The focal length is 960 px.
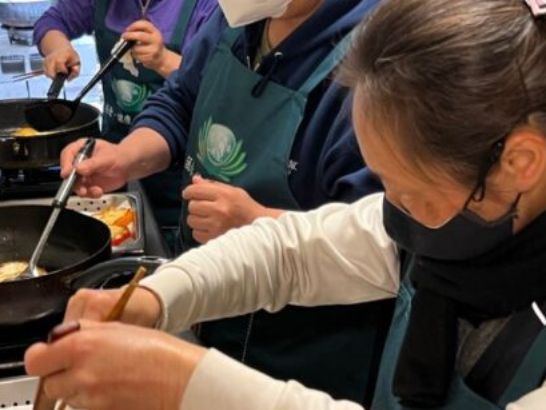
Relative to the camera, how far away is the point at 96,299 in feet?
3.62

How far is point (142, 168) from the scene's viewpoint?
205 cm

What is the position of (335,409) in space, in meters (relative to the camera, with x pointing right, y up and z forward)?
(0.05, -0.18, 0.83)

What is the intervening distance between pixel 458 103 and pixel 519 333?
10.8 inches

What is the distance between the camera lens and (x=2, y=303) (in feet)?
4.63

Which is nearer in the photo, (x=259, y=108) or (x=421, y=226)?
(x=421, y=226)

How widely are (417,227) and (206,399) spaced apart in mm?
345

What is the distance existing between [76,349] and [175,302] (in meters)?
0.32

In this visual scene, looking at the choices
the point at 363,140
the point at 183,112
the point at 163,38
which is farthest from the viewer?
the point at 163,38

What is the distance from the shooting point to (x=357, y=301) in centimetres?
135

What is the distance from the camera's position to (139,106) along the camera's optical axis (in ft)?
8.73

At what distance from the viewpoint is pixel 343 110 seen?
1.54 m

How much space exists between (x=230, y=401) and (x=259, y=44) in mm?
1076

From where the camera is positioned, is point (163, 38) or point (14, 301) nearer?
point (14, 301)

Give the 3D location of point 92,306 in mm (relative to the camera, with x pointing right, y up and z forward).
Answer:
(-208, -117, 1103)

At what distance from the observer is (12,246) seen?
5.96 ft

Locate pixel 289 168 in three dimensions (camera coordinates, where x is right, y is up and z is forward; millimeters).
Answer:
(27, 61, 1626)

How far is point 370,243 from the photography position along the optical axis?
1283mm

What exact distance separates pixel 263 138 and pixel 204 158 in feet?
0.72

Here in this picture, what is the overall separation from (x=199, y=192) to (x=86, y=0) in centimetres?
166

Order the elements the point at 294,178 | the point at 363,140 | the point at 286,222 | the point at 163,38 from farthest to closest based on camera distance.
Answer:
the point at 163,38 > the point at 294,178 > the point at 286,222 > the point at 363,140

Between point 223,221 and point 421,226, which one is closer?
point 421,226

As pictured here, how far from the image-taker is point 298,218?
4.37 ft
